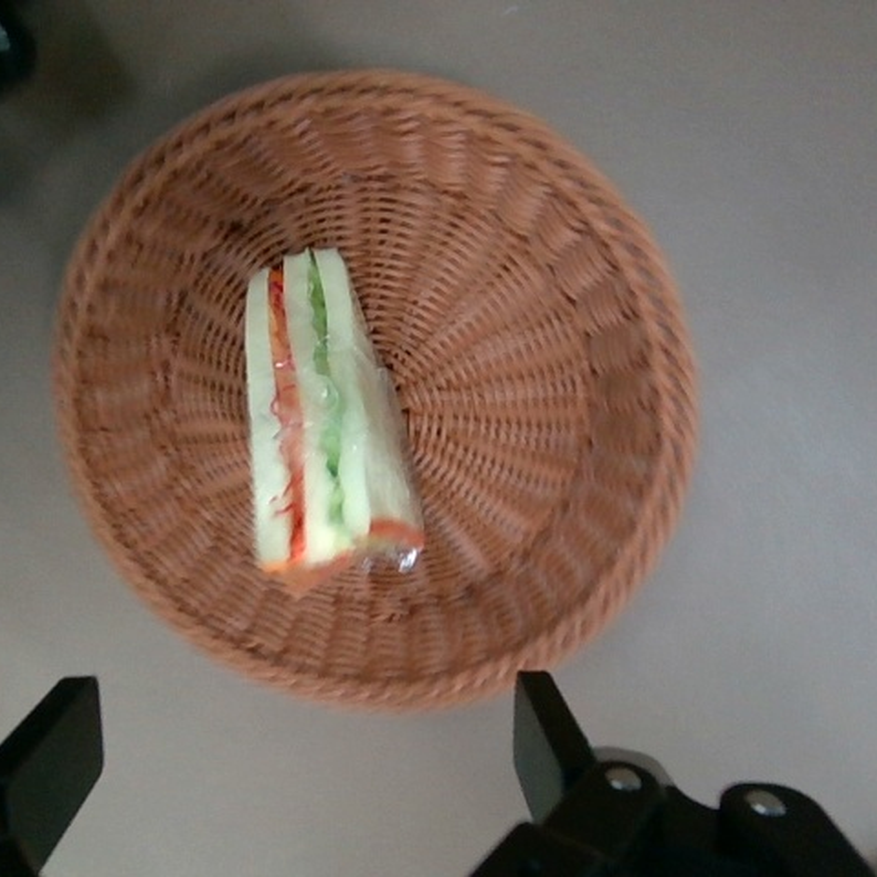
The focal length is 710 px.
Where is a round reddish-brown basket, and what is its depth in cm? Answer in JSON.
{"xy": [516, 291], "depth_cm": 32.6}
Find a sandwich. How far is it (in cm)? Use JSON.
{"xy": [337, 507], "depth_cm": 24.7}
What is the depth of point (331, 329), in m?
0.283
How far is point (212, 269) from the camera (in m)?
0.333
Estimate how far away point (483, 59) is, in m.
0.315
